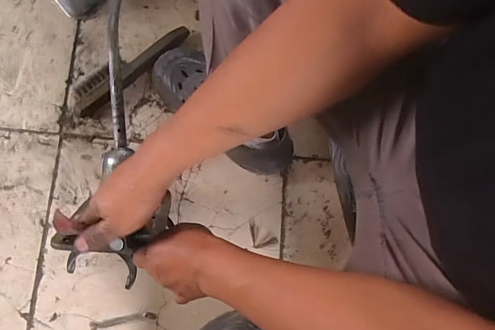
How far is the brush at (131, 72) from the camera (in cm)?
68.1
